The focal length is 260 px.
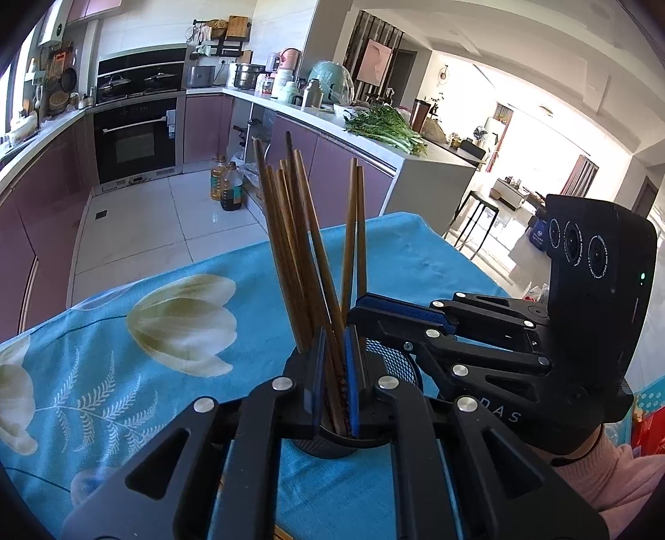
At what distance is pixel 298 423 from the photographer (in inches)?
2.55

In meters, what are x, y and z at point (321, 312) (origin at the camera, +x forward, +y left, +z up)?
(0.144, 0.008, -0.025)

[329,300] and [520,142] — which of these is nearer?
[329,300]

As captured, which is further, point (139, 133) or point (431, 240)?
point (139, 133)

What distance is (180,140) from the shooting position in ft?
5.54

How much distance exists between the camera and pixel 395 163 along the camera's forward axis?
2.281 ft

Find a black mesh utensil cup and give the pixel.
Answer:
(399, 370)

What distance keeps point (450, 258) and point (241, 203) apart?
1.65 meters

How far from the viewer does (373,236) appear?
0.44m

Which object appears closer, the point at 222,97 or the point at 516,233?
the point at 222,97

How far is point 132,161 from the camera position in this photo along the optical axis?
1.50 metres

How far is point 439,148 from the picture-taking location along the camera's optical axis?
1.08 meters

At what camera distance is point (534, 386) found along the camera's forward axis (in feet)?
0.26

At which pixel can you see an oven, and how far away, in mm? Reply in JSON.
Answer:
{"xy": [137, 137], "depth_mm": 1398}

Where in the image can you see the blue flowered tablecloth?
[125,374]

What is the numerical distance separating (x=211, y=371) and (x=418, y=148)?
0.82 metres

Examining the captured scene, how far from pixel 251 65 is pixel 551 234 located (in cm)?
212.7

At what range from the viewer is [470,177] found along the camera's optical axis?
1.02 metres

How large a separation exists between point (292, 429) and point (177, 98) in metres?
2.31

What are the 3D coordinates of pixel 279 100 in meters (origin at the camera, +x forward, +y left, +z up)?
(1.187, 0.313, 0.942)
